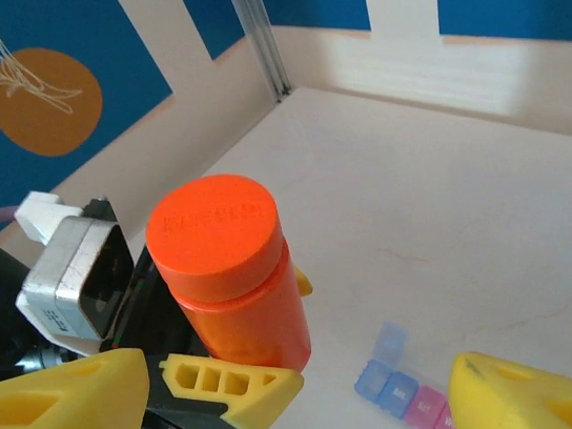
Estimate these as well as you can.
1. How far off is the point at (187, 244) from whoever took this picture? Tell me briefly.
Roughly 15.0cm.
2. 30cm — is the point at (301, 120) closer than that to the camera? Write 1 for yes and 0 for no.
0
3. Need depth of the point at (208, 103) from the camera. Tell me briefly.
It's 86.0cm away.
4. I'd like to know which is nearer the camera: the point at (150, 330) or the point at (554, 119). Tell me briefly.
The point at (150, 330) is closer to the camera.
